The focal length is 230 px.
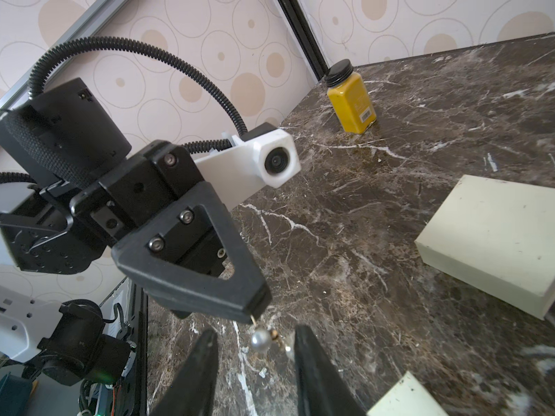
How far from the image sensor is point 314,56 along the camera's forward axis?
0.677 meters

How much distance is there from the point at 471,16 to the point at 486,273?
41.7 centimetres

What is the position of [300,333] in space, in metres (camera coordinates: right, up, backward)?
(0.008, -0.044, -0.090)

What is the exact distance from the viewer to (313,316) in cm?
27.1

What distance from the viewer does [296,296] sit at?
0.979 feet

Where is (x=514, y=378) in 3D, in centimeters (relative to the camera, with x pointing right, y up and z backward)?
(15.7, -10.7, -17.2)

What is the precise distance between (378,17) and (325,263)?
0.494 meters

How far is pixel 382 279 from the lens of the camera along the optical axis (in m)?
0.255

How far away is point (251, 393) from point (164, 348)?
0.670 feet

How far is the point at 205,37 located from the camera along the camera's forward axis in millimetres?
558

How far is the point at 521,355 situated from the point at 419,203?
0.480 ft

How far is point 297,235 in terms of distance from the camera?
0.361m

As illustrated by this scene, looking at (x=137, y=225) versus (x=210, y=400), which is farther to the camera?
(x=137, y=225)

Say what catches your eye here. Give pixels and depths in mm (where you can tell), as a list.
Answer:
- earring (261, 340)
- desk (392, 216): 292 mm

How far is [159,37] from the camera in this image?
51.3cm

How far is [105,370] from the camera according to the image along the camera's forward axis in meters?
0.358

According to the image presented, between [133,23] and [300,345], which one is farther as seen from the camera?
[133,23]

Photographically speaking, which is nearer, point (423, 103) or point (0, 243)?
point (0, 243)
